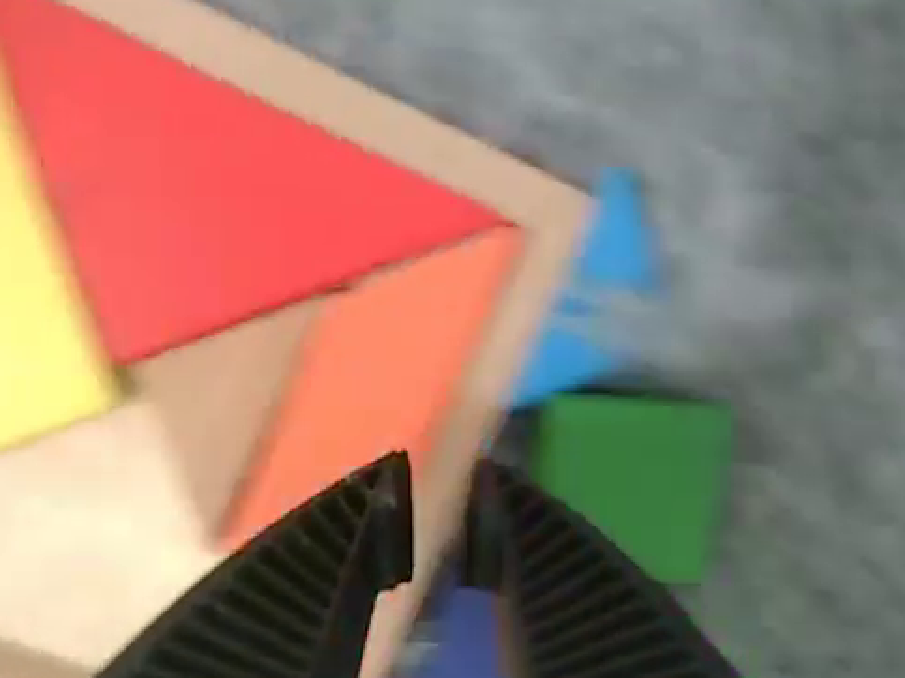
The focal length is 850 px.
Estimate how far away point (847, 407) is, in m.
0.17
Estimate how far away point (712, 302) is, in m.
0.17
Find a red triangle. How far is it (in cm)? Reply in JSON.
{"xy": [208, 206], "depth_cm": 14.4}
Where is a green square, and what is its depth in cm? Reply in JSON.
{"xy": [637, 463], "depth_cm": 15.9}
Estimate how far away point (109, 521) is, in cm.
15.2
